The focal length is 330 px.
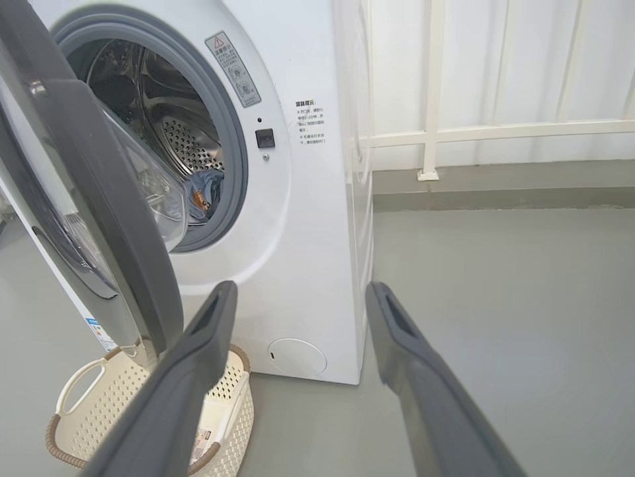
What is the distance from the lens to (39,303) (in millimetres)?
917

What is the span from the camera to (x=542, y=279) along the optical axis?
0.758 m

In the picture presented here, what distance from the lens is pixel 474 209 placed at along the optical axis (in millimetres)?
1093

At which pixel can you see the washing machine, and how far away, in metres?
(303, 265), 0.439 metres

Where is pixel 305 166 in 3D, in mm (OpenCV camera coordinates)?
(-14, -83, 370)

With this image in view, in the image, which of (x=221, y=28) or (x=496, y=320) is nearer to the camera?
(x=221, y=28)

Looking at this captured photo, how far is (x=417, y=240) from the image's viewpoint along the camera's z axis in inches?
38.12

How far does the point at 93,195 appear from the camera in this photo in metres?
0.175

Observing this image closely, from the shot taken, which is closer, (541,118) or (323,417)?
(323,417)

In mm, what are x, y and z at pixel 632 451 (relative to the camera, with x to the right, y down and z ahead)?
(412, 278, 429)

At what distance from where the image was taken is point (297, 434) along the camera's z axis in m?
0.503

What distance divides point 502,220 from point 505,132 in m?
0.284

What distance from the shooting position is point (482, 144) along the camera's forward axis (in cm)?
116.2

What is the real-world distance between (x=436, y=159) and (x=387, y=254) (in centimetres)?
51.0

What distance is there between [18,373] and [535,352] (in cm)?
108.5

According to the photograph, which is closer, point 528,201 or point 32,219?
point 32,219

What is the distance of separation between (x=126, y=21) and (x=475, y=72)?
1009mm

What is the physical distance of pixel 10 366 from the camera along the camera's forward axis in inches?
27.59
